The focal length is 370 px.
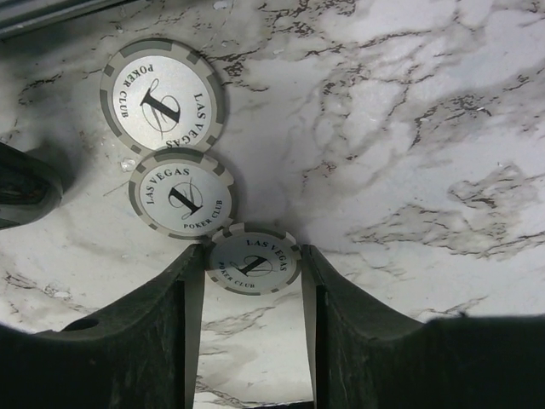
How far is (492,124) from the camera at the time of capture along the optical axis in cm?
12.3

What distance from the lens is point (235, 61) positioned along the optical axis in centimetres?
11.4

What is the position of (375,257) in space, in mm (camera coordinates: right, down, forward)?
(43, 22, 155)

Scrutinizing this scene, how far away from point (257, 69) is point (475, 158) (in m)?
0.082

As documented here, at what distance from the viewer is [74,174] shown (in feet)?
0.443

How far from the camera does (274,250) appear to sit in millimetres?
150

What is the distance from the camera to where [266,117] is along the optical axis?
0.403 feet

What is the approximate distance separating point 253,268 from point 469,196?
8.9cm

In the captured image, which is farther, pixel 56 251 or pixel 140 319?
pixel 56 251

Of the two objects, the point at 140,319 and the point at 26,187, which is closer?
the point at 140,319

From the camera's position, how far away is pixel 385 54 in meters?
0.112

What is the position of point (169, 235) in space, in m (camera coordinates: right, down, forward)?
(-0.041, 0.012, 0.147)

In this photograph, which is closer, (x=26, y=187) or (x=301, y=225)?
(x=26, y=187)

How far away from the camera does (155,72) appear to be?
11.4cm

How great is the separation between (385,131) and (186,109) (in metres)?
0.066

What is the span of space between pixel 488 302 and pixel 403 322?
0.122m

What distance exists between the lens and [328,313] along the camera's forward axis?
0.275ft

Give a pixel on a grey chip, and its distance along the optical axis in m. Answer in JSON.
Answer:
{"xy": [252, 263], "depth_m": 0.154}
